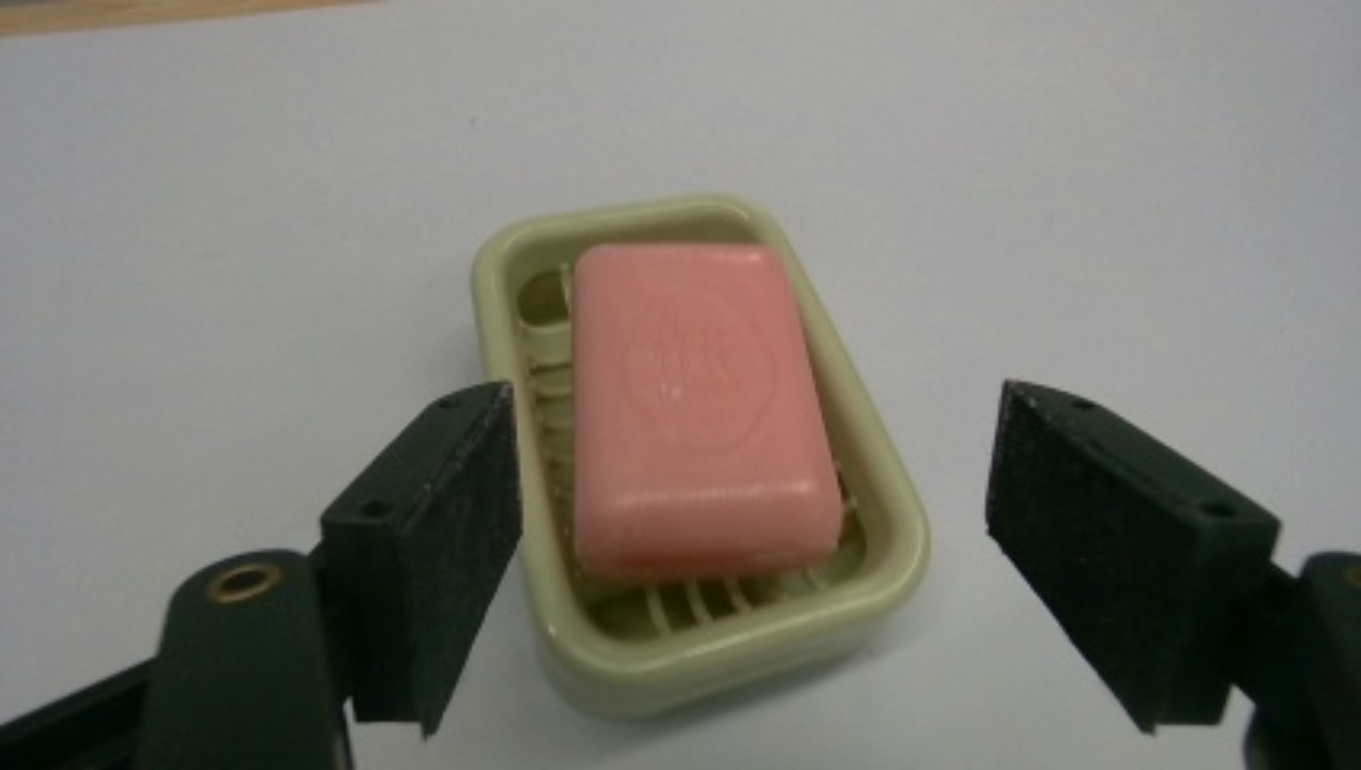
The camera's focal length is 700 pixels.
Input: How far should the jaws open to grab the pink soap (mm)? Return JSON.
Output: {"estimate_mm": 50}
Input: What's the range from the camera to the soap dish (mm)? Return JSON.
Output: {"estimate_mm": 131}
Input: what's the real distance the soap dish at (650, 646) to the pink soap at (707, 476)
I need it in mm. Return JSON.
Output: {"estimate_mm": 34}
